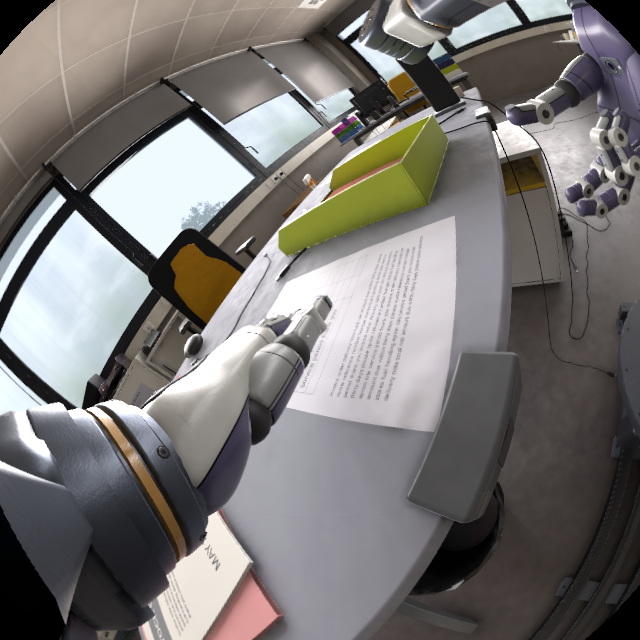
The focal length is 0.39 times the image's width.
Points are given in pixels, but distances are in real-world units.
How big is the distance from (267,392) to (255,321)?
341mm

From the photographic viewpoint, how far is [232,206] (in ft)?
7.171

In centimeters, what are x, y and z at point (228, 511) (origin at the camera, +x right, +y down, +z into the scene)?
(-8.6, 18.0, 17.6)

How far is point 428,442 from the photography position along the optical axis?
0.380ft

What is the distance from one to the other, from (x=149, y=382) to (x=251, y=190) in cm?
203.4

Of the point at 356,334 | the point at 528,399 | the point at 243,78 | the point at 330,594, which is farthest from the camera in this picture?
the point at 243,78

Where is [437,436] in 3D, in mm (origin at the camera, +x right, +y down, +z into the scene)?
(60, 59, 108)

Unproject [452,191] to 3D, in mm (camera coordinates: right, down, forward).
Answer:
(160, -155, 246)

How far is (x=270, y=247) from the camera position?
77.6cm

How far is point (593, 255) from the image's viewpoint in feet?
1.894

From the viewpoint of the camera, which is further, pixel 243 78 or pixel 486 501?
pixel 243 78

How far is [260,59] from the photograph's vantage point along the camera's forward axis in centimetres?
205.2

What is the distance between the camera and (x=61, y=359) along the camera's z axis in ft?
4.192

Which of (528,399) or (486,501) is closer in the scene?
(486,501)

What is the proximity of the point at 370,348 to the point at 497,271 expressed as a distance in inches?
4.51

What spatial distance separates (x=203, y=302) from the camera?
1463mm

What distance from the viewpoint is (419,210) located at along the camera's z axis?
272 mm

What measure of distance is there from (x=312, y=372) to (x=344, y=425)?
0.236ft

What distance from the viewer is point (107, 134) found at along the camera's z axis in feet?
4.073

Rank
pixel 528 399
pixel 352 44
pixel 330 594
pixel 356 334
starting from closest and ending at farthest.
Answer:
pixel 330 594 < pixel 356 334 < pixel 528 399 < pixel 352 44

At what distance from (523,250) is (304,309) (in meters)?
0.953

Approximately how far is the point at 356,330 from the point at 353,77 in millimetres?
5270

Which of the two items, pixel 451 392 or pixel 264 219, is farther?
pixel 264 219
